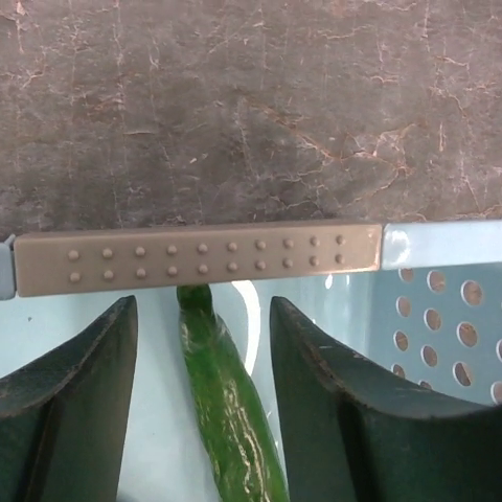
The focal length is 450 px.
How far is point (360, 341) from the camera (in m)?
0.20
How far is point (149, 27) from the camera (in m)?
0.16
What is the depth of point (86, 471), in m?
0.08
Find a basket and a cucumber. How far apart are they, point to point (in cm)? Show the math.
Basket: at (448, 297), depth ~ 16.0 cm
Cucumber: at (231, 420), depth ~ 17.1 cm
Gap across the image ~ 9.0 cm
Depth gap = 17.1 - 16.0 = 1.1 cm
Distance = sqrt(gap across the image**2 + depth gap**2) = sqrt(9.0**2 + 1.1**2) = 9.1 cm
